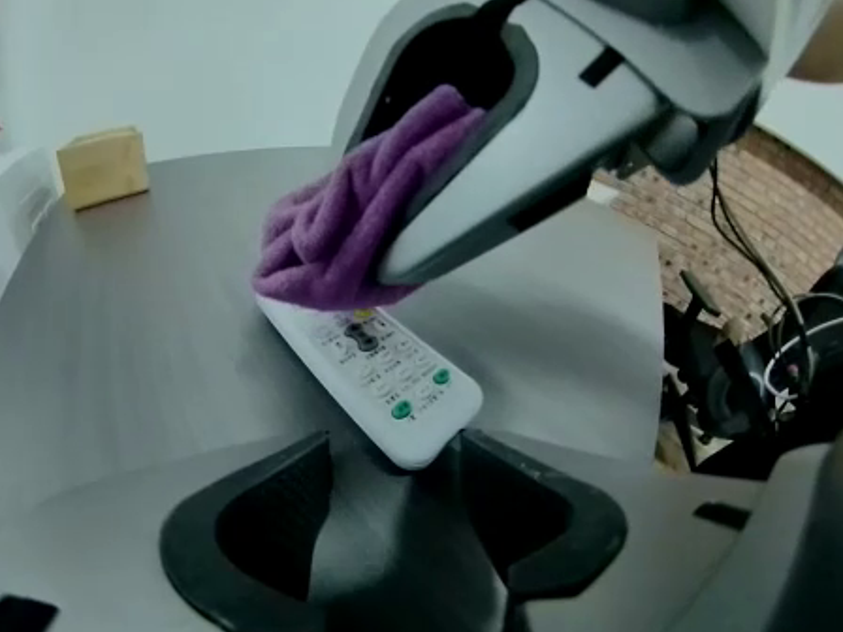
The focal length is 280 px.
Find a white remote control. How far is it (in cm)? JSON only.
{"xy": [397, 390], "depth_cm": 11.1}
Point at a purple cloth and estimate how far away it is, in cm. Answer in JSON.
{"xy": [322, 236], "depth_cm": 10.4}
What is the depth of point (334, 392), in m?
0.12
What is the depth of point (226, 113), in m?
0.51
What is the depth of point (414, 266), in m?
0.11
